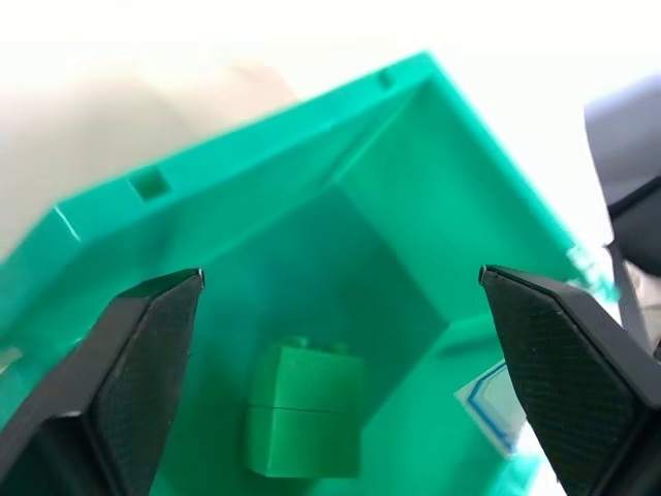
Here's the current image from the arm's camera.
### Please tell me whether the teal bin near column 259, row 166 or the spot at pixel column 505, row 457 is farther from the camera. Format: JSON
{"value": "spot at pixel column 505, row 457"}

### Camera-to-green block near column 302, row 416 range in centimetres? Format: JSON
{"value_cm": 14.6}

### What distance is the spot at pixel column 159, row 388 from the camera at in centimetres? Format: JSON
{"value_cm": 7.3}

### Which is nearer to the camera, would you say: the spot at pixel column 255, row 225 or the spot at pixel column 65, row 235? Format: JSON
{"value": "spot at pixel column 65, row 235"}

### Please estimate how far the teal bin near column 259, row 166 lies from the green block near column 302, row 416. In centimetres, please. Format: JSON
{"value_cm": 9.0}

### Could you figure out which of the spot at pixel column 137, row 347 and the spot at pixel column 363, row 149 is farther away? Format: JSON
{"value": "spot at pixel column 363, row 149"}

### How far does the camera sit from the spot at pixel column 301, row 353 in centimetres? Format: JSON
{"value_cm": 15.3}

